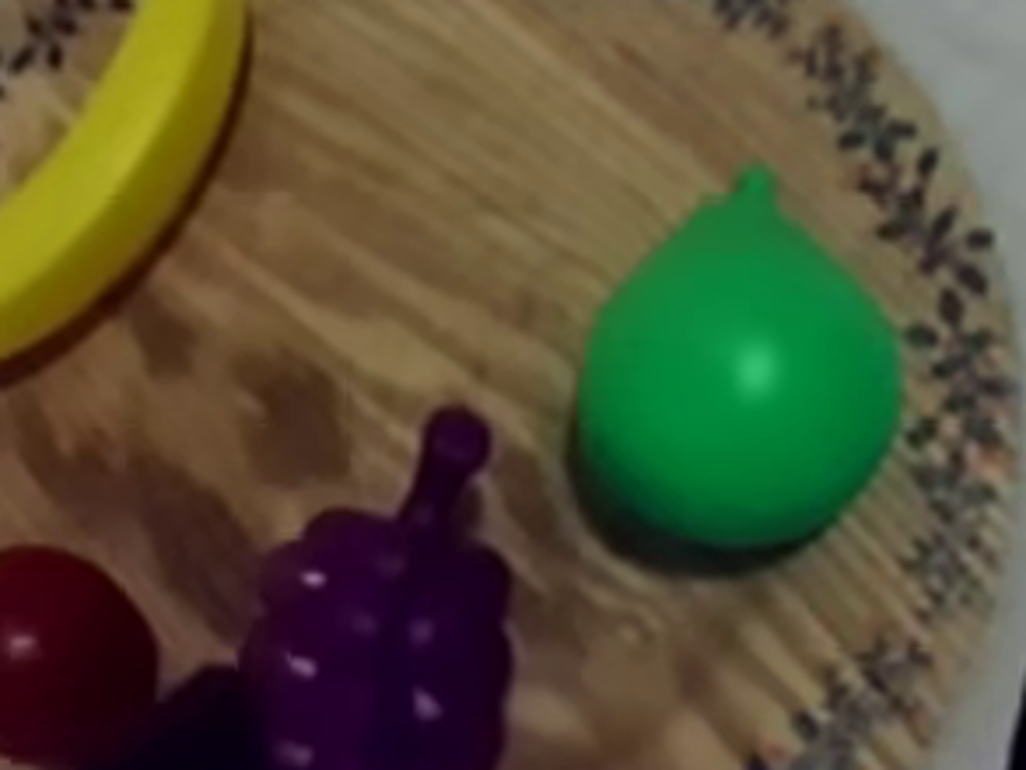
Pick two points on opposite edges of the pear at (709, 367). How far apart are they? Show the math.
Actual span ≈ 6.7 cm
Edges: (630, 274), (836, 517)
Span in the image = sqrt((836 - 630)^2 + (517 - 274)^2) = 319 px
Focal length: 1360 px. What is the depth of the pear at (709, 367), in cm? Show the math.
Depth = focal length * actual span / span in the image = 1360 * 6.7 / 319 = 28.6 cm
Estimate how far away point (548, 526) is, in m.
0.33
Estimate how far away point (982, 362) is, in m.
0.33
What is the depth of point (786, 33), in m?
0.35
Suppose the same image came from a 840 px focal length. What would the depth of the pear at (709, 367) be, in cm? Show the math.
Depth = focal length * actual span / span in the image = 840 * 6.7 / 319 = 17.6 cm
